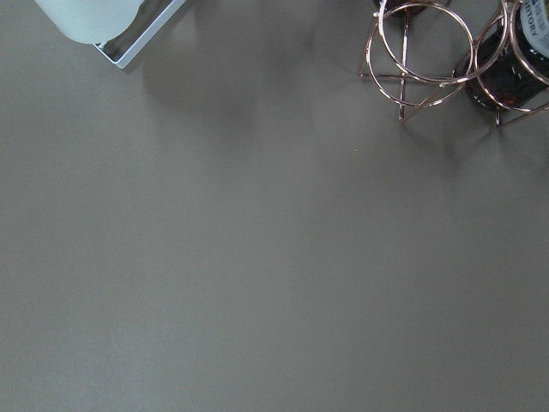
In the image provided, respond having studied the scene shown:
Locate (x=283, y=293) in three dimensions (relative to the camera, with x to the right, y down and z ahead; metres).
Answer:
(0.008, 0.083, 0.389)

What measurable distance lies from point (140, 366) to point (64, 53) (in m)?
0.329

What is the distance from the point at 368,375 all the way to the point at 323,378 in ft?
0.139

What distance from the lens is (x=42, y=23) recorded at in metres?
0.415

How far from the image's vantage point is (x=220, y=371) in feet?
1.283

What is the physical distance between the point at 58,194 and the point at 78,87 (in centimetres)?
11.2

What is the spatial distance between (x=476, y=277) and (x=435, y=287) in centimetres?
3.9

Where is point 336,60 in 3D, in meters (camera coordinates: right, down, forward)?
(0.060, -0.145, 0.390)

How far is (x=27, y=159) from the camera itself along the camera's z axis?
0.412 m

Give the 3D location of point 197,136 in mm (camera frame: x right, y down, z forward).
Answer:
(-77, -72, 399)

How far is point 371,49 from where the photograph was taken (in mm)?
384

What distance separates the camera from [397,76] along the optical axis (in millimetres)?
380

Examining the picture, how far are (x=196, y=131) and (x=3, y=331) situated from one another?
287 mm

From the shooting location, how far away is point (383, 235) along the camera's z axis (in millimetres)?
383

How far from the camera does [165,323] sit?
1.302 ft

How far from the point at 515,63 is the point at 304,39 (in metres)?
0.189

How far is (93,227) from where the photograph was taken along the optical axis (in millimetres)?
405

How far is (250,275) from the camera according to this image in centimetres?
39.2
